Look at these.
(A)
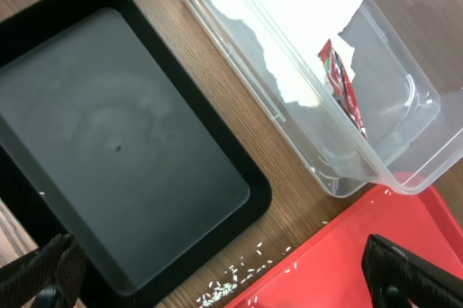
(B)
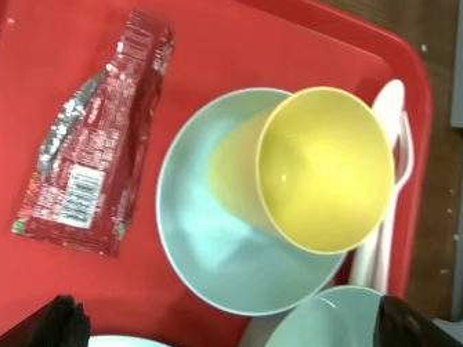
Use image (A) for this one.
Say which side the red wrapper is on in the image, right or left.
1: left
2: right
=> 2: right
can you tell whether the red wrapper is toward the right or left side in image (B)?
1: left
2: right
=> 1: left
